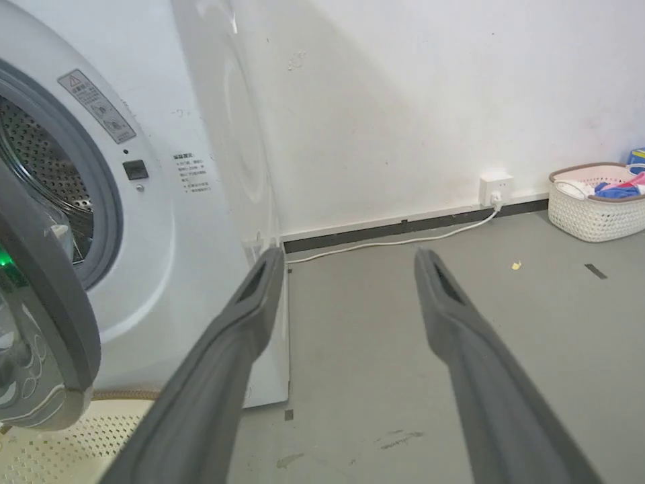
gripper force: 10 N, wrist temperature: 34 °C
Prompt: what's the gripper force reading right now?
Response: the gripper force is reading 10 N.

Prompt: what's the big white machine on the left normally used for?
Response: washing clothes

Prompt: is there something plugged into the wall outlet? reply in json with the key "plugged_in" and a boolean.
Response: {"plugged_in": true}

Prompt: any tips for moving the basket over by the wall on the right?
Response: grip it by the rim and keep it level so the stuff inside doesn't fall out.

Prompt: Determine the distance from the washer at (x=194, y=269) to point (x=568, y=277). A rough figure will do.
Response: Best guess: 87 cm.

